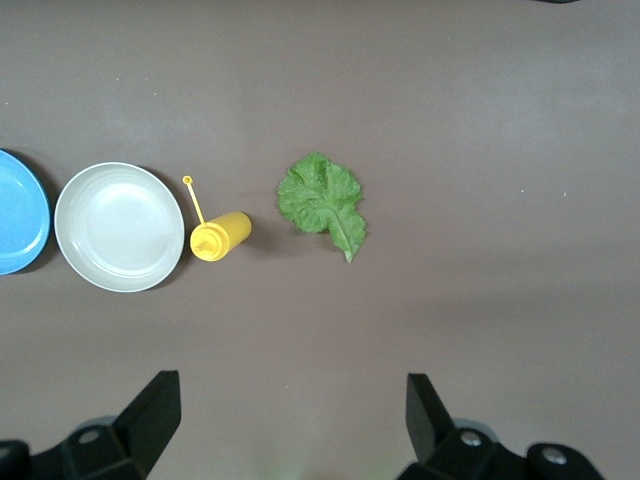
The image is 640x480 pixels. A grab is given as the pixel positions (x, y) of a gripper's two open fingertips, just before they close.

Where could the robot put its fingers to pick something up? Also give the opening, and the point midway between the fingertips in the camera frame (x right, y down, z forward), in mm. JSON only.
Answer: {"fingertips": [[199, 213], [229, 261]], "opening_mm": 70, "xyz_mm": [-134, -5, 481]}

